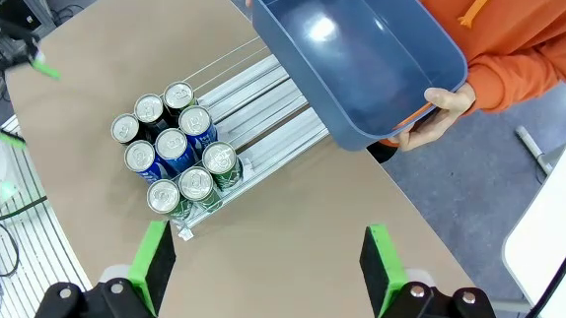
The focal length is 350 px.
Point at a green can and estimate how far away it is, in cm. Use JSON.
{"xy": [197, 188], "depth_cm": 51.7}
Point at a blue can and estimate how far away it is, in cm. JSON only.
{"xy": [176, 153], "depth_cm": 53.7}
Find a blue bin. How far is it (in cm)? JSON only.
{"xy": [362, 47], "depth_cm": 53.1}
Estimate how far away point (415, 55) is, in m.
0.507
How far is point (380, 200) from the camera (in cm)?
64.3
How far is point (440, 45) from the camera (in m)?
0.454
